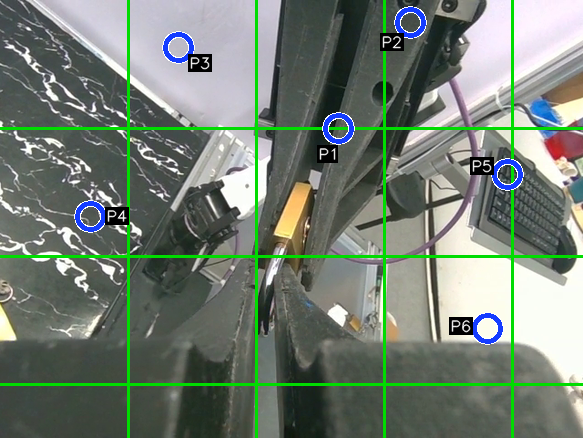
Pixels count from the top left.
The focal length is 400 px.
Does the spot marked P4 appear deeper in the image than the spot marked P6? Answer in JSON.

{"estimate": false}

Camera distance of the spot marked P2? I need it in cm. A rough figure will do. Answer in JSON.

{"estimate_cm": 14}

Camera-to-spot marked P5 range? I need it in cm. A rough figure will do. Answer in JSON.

{"estimate_cm": 68}

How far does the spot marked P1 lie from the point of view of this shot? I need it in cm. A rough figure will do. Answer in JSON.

{"estimate_cm": 15}

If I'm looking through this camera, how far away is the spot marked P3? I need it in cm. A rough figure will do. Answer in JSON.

{"estimate_cm": 72}

